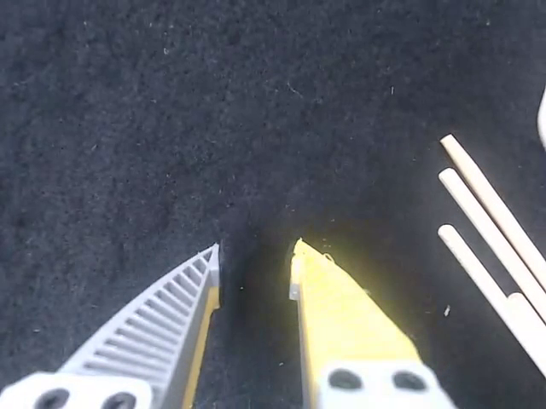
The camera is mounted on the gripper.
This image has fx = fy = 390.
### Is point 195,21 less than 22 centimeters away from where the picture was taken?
yes

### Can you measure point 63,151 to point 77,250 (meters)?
~0.035 meters

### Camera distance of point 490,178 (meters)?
Roughly 0.143 meters from the viewpoint.

